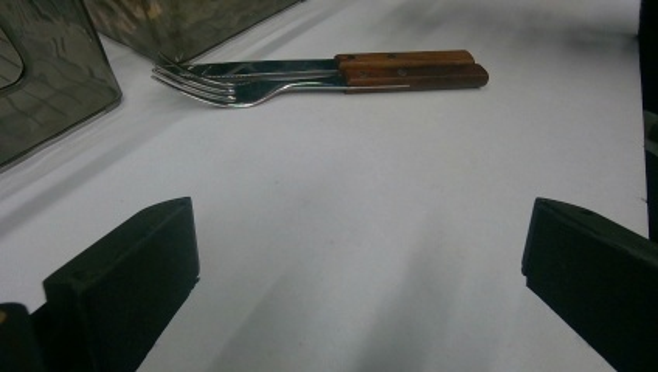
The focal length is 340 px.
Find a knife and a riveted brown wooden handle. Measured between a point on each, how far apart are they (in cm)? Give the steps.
Knife: at (289, 68), depth ~ 21.0 cm
Riveted brown wooden handle: at (441, 76), depth ~ 21.5 cm
Gap across the image ~ 9.7 cm
Depth gap = 21.5 - 21.0 = 0.5 cm
Distance = sqrt(gap across the image**2 + depth gap**2) = sqrt(9.7**2 + 0.5**2) = 9.7 cm
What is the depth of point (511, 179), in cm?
18.1
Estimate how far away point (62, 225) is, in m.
0.14
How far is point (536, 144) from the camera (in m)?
0.20
